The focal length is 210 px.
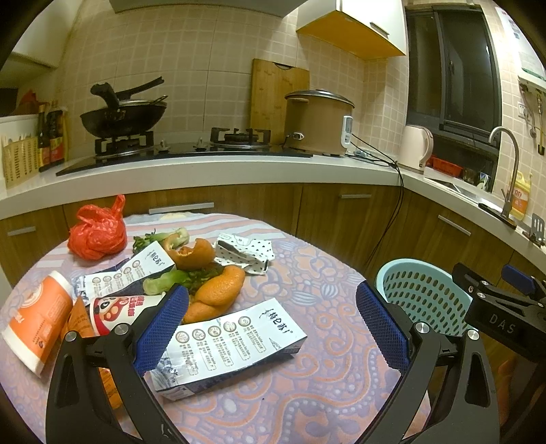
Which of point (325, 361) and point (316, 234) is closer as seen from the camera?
point (325, 361)

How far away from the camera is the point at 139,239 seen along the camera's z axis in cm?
26.3

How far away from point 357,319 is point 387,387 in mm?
94

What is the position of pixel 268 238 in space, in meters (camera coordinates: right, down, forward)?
(-0.008, 0.021, 0.354)

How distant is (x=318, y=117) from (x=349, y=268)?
54.3 centimetres

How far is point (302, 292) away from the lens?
0.250 m

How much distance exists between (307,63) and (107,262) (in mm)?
1204

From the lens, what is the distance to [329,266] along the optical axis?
30.9cm

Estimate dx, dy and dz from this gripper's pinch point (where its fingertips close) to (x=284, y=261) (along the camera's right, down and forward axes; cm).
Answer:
(1.6, 1.7, 17.5)

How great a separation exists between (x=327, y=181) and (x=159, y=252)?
1.453 ft

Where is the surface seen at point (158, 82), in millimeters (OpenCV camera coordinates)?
(-364, -458, 476)

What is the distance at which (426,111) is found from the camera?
97.1 centimetres

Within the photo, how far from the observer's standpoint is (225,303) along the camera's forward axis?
0.648 feet

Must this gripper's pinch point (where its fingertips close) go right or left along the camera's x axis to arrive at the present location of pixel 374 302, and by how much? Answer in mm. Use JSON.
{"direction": "right", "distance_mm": 48}

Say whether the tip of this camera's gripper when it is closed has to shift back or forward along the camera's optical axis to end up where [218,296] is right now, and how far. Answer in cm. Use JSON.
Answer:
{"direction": "forward", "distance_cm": 6.5}

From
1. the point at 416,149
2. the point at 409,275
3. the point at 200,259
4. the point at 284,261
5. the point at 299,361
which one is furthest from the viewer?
the point at 416,149

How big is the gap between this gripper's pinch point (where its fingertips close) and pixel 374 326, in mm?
69

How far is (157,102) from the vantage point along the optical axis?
450 millimetres

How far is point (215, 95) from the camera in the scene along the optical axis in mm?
796

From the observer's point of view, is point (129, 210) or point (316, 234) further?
point (316, 234)

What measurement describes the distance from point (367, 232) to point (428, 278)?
1.094 ft

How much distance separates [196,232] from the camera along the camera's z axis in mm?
344

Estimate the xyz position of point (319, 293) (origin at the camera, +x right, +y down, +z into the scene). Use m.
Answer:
(0.059, 0.086, 0.253)

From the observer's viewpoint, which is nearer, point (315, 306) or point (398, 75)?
point (315, 306)

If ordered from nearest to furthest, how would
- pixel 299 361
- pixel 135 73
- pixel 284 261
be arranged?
pixel 299 361 < pixel 284 261 < pixel 135 73

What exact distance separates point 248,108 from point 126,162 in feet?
2.267

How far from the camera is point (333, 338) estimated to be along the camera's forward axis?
0.190 meters
